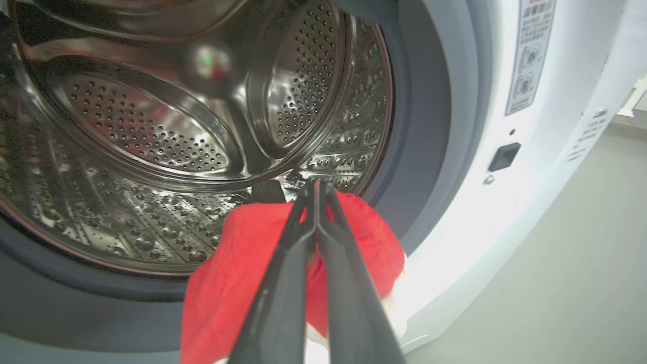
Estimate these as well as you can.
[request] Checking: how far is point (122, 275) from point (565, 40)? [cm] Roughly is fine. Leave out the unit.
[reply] 39
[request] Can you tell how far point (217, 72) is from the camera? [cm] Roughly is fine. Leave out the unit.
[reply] 44
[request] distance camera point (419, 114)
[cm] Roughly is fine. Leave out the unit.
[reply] 18
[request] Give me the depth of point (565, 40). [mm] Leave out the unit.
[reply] 140
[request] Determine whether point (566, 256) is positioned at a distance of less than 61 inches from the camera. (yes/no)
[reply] Yes.
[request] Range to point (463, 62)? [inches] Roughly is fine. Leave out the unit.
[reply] 5
